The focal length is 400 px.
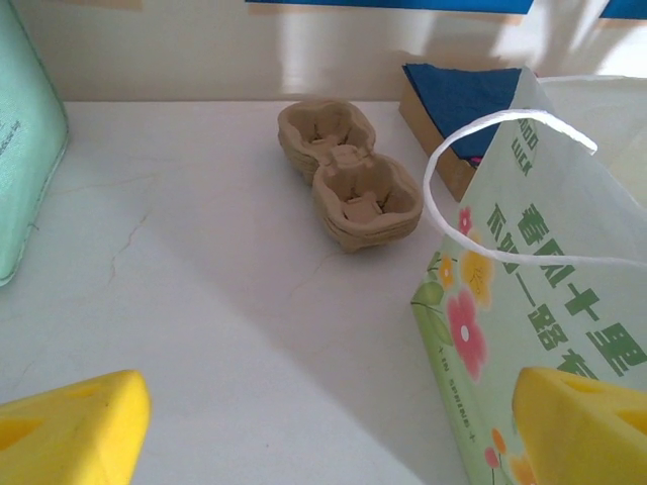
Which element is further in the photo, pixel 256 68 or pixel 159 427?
pixel 256 68

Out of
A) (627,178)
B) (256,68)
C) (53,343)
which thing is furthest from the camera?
(256,68)

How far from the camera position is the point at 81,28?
51.4 cm

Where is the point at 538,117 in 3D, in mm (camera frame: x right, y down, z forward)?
(88, -51, 161)

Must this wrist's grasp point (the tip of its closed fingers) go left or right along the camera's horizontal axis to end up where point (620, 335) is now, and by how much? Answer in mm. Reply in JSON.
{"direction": "right", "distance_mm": 120}

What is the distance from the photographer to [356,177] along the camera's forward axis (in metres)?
0.446

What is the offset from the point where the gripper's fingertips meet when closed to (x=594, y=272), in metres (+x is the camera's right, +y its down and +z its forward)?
(0.115, -0.022, 0.076)

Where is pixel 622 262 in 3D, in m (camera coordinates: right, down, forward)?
(0.118, 0.008, 0.156)

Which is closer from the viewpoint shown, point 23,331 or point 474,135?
point 23,331

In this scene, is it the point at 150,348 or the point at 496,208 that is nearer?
the point at 496,208

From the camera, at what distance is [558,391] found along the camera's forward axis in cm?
7.7

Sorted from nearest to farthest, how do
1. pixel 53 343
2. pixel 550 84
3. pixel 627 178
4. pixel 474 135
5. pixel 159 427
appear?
1. pixel 550 84
2. pixel 627 178
3. pixel 159 427
4. pixel 53 343
5. pixel 474 135

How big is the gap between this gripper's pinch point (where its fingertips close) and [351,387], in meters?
0.279

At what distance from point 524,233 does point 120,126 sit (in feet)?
1.726

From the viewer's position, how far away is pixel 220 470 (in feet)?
1.001

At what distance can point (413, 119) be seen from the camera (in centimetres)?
57.9

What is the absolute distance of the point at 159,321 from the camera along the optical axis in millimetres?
374

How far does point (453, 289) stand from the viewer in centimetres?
30.8

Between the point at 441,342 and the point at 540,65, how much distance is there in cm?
57.0

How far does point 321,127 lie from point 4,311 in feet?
1.278

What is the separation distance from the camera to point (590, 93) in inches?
8.33

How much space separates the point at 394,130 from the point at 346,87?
0.394 feet

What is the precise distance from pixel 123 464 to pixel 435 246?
1.377 ft

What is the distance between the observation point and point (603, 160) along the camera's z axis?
27.2 cm

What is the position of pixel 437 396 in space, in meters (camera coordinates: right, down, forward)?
(0.102, 0.140, 0.357)

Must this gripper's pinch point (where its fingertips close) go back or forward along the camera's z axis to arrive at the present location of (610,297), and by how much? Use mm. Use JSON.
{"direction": "forward", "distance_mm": 70}

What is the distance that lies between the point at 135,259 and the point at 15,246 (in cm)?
11.1
